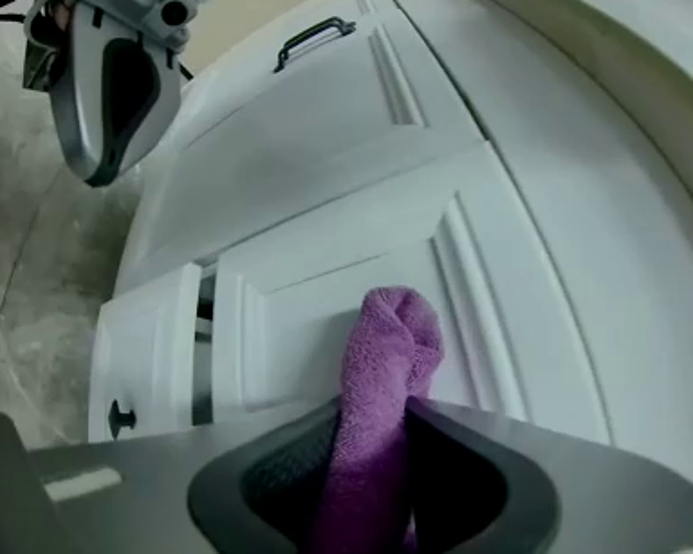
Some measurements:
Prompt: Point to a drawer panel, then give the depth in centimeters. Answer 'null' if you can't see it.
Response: (338,266), 16.1 centimeters

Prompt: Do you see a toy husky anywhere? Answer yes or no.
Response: No.

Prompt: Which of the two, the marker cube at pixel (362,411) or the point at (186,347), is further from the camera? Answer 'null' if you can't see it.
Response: null

